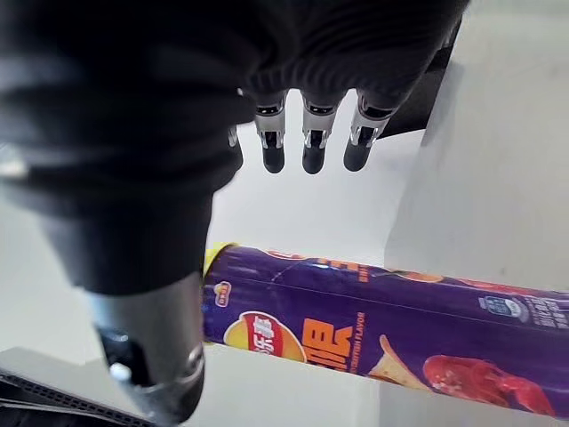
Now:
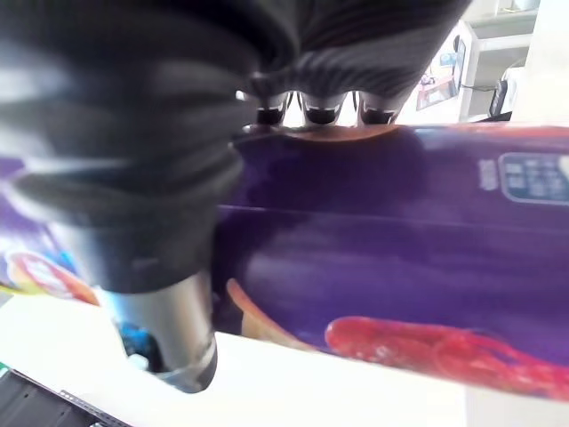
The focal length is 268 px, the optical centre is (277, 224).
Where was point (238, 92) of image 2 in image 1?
on the gripper
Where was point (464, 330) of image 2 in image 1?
moved
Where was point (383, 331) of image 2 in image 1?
moved
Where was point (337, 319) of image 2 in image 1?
moved
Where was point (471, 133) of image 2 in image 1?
moved
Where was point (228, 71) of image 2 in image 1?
on the gripper
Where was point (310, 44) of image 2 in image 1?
on the gripper
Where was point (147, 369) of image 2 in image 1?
on the gripper
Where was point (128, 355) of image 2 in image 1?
on the gripper
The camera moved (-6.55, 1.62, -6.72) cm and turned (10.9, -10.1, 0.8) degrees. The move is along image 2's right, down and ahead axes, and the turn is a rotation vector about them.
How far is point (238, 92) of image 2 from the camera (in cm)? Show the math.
In image 1: it moves with the camera, so can't triangulate
Estimated depth ≈ 5.5 cm
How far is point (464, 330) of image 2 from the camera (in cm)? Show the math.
In image 1: it moved, so can't triangulate
Estimated depth ≈ 6.9 cm
